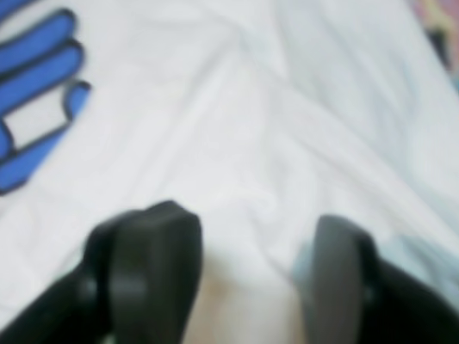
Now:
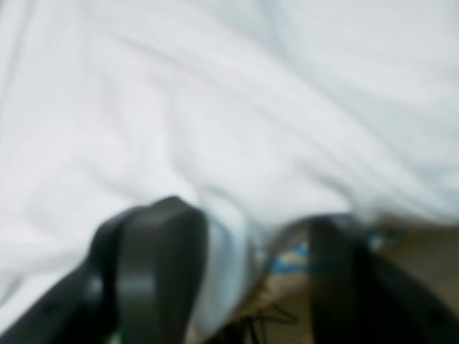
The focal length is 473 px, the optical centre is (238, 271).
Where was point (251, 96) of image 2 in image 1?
out of view
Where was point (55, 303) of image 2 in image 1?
on the gripper
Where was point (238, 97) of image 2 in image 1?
out of view
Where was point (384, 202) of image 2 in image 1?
moved
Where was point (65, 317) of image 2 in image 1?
on the gripper
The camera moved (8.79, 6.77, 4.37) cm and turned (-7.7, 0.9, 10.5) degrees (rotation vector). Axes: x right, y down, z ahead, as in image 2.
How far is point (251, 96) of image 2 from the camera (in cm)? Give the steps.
Match in image 1: out of view, so can't triangulate
Depth by eye ≈ 11.2 cm
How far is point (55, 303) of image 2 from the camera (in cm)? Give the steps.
Match in image 1: it moves with the camera, so can't triangulate
Depth by eye ≈ 8.2 cm
